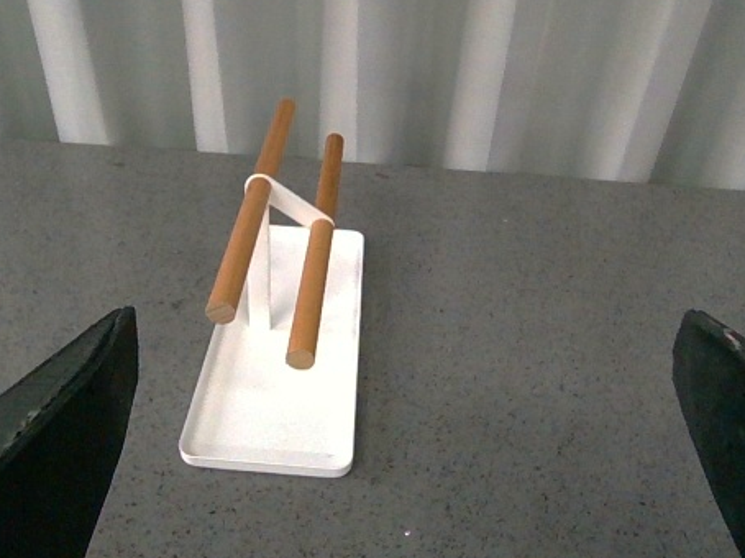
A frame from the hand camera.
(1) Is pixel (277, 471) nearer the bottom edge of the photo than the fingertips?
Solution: Yes.
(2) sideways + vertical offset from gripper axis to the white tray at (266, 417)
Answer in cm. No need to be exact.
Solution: 6 cm left / 27 cm down.
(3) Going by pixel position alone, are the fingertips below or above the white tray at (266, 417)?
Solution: Above.
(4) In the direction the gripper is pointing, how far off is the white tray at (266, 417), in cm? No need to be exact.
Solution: 22 cm.
